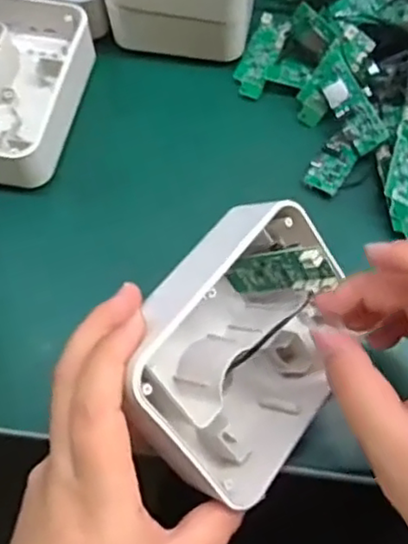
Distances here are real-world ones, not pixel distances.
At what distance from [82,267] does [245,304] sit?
140mm

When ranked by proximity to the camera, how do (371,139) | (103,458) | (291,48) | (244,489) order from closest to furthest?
(103,458)
(244,489)
(371,139)
(291,48)

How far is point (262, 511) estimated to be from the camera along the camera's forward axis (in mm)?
529

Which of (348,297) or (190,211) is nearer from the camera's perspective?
(348,297)

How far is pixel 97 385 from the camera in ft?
0.923

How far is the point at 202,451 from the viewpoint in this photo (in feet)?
1.130

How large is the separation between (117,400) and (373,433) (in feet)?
0.359

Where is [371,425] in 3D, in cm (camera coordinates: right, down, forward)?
(7.2, 6.5, 28.6)

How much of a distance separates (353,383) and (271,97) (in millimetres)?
239

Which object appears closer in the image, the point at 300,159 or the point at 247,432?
the point at 247,432

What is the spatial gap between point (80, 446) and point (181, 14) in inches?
11.17

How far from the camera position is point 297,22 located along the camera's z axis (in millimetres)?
465

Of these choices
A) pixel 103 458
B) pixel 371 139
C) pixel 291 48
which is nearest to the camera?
pixel 103 458

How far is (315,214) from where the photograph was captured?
437 millimetres

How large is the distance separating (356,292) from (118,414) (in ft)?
0.387

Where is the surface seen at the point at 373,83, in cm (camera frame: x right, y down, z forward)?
(11.3, -12.6, 42.9)

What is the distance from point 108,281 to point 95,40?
0.578 feet

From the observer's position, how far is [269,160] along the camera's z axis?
1.490ft

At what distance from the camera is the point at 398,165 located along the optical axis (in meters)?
0.408

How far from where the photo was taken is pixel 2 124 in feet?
1.492

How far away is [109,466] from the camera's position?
0.281 metres

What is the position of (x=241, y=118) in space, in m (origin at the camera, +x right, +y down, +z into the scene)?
(0.027, -0.109, 0.460)
